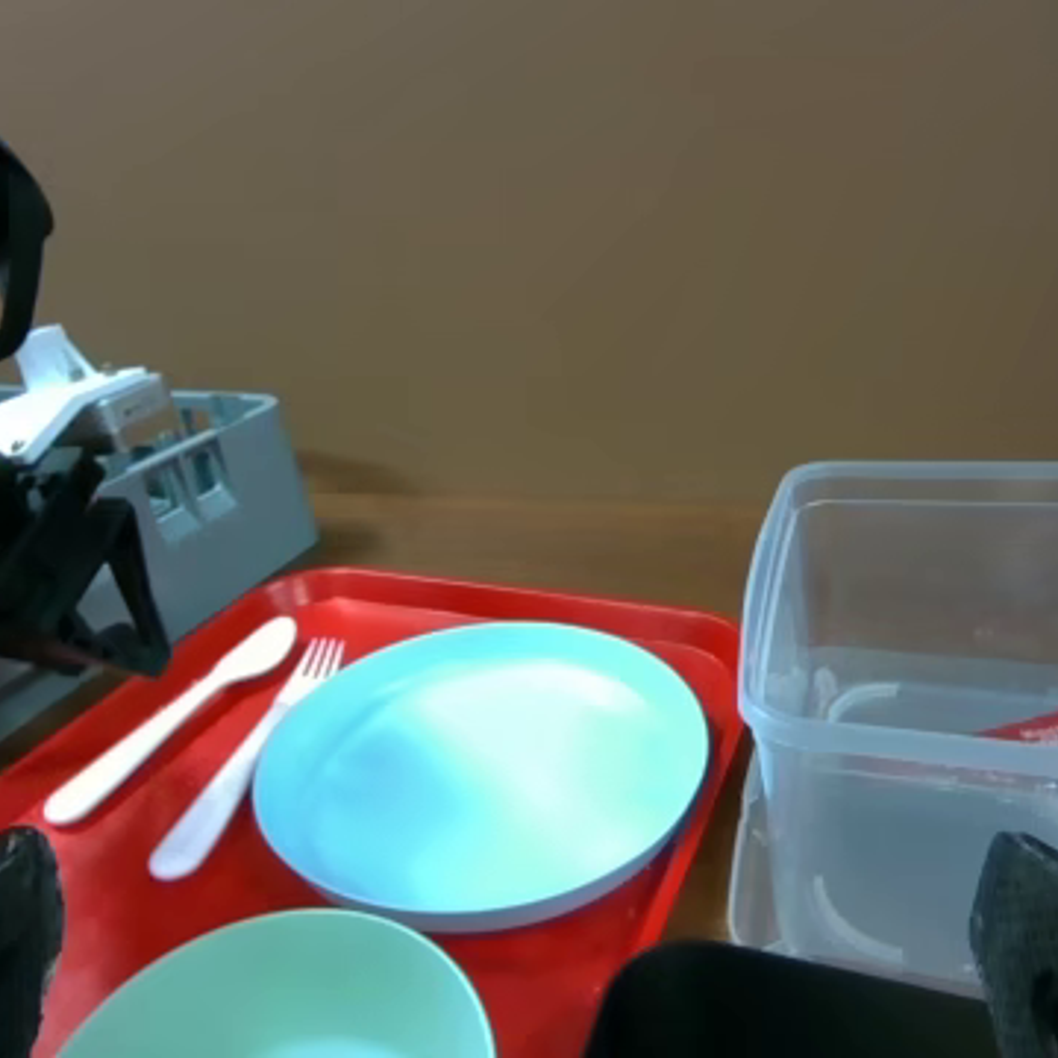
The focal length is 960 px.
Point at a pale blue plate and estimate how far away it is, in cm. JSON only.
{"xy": [477, 783], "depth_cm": 39.0}
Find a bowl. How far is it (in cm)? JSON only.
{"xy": [327, 983], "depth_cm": 27.7}
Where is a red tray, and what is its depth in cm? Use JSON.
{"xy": [542, 968], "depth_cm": 30.7}
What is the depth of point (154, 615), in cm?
39.1
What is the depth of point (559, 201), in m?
0.573
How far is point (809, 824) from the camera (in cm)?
26.4
